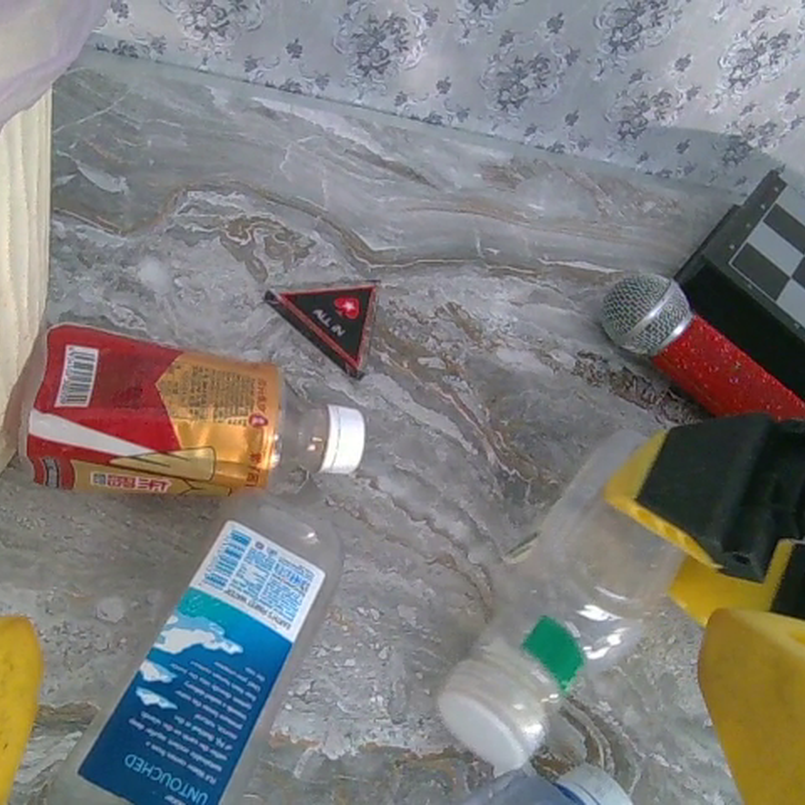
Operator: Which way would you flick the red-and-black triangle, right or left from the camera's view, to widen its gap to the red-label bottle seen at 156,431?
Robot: right
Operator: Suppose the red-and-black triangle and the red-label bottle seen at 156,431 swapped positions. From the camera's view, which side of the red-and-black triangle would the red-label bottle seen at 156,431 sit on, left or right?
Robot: right
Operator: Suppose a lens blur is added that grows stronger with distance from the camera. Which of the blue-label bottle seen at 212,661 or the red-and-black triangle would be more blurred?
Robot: the red-and-black triangle
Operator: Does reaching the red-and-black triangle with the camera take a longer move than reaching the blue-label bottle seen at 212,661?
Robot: yes
